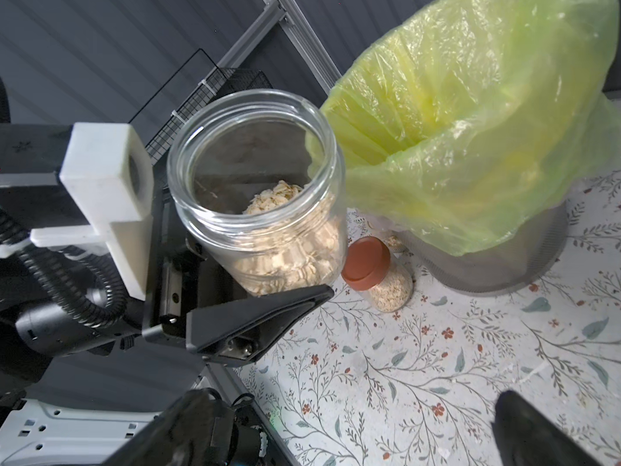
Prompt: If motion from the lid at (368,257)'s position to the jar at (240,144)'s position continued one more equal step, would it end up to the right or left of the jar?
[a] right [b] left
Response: b

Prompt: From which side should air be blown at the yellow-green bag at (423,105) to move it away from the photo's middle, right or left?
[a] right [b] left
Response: b

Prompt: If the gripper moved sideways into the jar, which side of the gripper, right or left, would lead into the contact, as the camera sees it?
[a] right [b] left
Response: b

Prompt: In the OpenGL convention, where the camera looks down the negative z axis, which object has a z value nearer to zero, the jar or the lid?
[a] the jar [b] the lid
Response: a

